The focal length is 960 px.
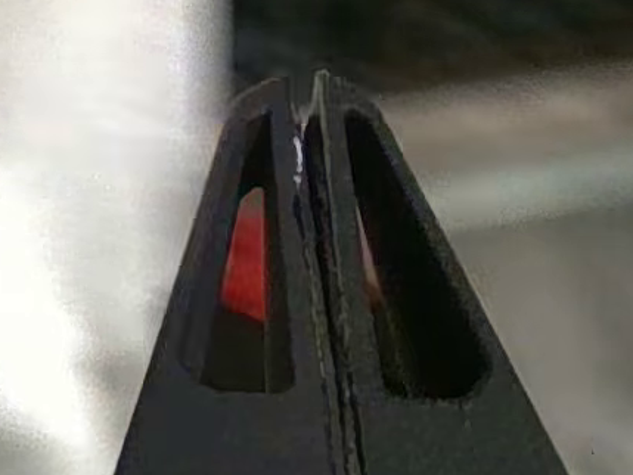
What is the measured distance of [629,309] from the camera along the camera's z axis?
1.63 meters

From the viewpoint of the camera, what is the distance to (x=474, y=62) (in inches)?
57.67

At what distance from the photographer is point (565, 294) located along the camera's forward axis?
1625mm

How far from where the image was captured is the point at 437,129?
1.43m

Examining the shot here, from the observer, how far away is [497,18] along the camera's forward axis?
4.778 ft
